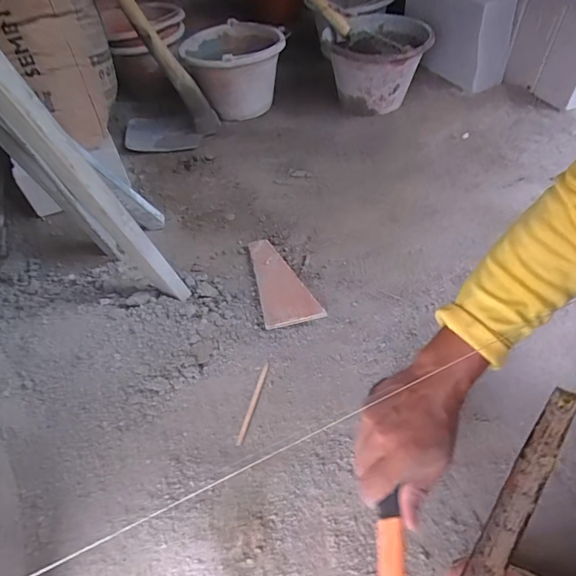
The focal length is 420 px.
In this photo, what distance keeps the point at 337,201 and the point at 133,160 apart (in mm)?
494

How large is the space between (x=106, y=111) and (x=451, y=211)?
2.407 feet

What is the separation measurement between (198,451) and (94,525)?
0.140 metres

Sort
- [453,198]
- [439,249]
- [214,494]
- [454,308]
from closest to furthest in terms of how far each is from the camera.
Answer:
[454,308] < [214,494] < [439,249] < [453,198]

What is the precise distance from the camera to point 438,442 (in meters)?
0.388

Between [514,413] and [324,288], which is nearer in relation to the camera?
[514,413]

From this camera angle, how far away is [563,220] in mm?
361

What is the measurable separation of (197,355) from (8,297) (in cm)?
38.3

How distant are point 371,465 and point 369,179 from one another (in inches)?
25.71

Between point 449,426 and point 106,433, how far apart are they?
423mm

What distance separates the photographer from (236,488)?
49.6 centimetres

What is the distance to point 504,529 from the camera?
19.8 cm

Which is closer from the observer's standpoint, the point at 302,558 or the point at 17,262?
the point at 302,558

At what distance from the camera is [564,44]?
948mm

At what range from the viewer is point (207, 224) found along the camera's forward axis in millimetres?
831

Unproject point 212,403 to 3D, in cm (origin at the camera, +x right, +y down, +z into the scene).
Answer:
(-10.5, 16.0, 57.9)

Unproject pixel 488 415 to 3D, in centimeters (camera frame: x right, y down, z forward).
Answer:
(26.4, 16.8, 54.9)

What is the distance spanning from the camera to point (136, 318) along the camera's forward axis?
618 mm

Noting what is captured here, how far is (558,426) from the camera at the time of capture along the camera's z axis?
10.04 inches

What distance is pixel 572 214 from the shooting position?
0.355 metres

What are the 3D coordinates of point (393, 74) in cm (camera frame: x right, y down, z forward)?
(23.7, -48.3, 94.1)

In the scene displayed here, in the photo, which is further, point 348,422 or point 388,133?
point 388,133

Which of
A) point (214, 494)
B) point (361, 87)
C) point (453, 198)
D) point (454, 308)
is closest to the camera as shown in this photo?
point (454, 308)
